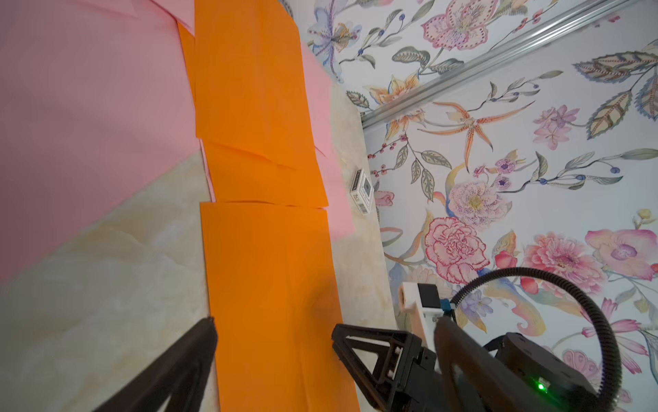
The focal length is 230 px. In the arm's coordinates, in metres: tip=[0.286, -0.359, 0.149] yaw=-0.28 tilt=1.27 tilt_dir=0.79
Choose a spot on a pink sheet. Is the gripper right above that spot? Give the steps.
Pink sheet: pixel (97, 109)
Spot straight below the gripper: (158, 336)
Error right in the picture ~ -0.087 m
Error up in the picture ~ 0.131 m
Picture right, in the arm's axes = (cos(yaw), sin(yaw)) = (cos(-0.28), sin(-0.28)) = (0.961, -0.276)
Picture up, in the arm's axes = (-sin(yaw), cos(yaw)) = (0.276, 0.961)
Move = error right * picture right + error up * picture up = -0.087 * (0.961, -0.276) + 0.131 * (0.276, 0.961) = (-0.047, 0.150) m
Target = tip + move = (0.286, -0.359) + (-0.047, 0.150) = (0.239, -0.209) m
Length of the move = sqrt((-0.047)**2 + 0.150**2) = 0.157 m
Lined up (within 0.02 m)? 0.157 >= 0.02, so no
